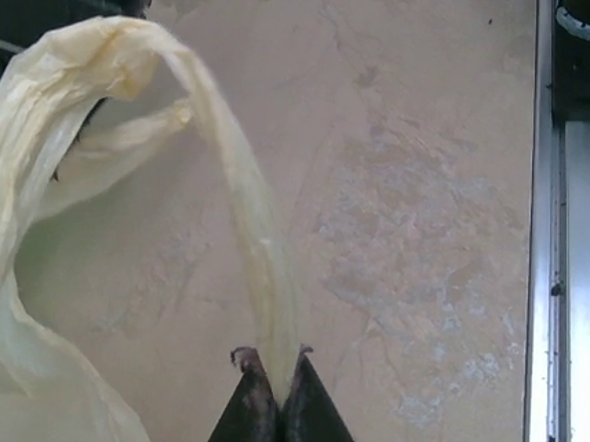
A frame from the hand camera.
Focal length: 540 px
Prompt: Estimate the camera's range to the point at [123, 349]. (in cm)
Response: 34.3 cm, roughly.

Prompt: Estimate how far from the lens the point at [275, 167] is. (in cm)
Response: Around 39.7 cm.

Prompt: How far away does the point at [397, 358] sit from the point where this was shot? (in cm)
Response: That's 30.9 cm.

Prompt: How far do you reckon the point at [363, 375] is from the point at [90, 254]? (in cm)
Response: That's roughly 21.3 cm.

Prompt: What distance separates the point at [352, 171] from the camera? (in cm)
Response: Depth: 38.1 cm.

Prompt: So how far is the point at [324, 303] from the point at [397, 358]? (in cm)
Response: 5.4 cm or so.

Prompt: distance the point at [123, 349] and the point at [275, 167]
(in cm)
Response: It's about 16.4 cm.

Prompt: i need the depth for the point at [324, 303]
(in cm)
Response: 33.4 cm from the camera.

